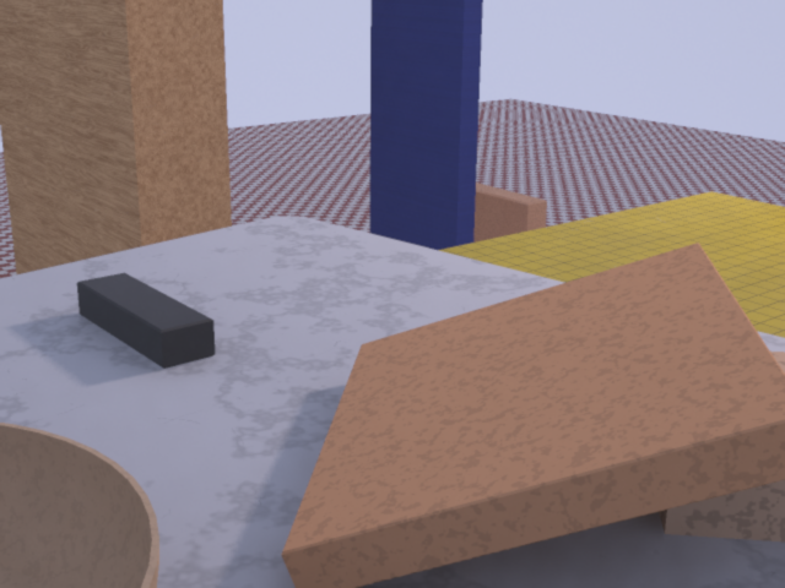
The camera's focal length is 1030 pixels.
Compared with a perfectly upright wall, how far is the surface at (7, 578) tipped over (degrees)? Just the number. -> 90
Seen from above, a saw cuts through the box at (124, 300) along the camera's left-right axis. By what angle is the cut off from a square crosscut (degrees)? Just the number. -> 40
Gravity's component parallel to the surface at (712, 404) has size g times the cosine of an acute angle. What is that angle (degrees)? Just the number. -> 69
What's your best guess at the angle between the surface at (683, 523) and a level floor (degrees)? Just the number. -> 90
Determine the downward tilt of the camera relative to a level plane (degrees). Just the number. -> 18
